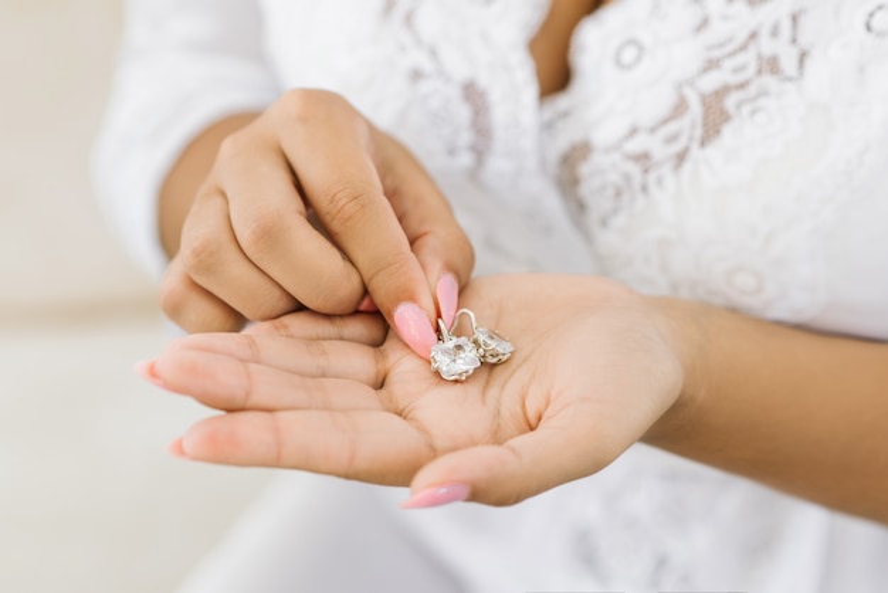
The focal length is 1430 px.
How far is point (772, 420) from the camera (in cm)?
50.5
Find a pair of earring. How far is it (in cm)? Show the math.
Location: (467, 349)
Opposite edges: (431, 356), (509, 342)
Size in pixels = sqrt((509 - 431)^2 + (356 - 342)^2) = 79 px
Physical size: about 2.5 cm
Distance from the camera = focal length * physical size / size in pixels = 1430 * 2.5 / 79 = 45.3 cm
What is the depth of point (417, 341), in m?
0.458
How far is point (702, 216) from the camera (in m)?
0.520
